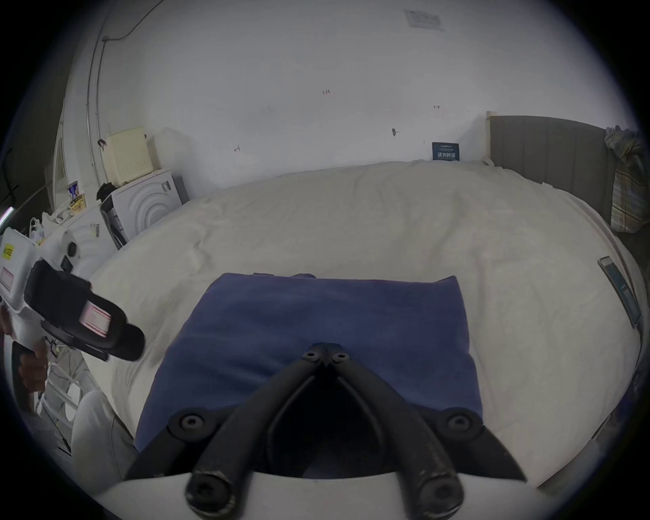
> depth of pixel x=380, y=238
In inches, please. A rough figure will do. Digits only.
10
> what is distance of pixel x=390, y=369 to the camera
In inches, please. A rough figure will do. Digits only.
4
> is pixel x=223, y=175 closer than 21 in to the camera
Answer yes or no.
no
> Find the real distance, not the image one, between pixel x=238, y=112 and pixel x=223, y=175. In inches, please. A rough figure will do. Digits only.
18
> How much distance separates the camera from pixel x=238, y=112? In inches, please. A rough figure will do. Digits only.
36
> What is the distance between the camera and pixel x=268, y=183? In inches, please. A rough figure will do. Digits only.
32
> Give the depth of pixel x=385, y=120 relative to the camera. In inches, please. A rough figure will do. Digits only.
33
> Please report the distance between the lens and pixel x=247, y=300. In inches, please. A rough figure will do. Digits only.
6
